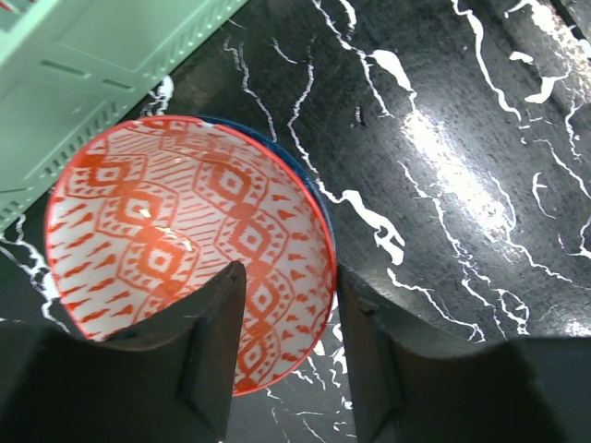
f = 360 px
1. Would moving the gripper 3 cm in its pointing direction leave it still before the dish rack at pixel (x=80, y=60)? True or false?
true
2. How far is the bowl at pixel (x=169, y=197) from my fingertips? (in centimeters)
7.1
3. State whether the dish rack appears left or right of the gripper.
left
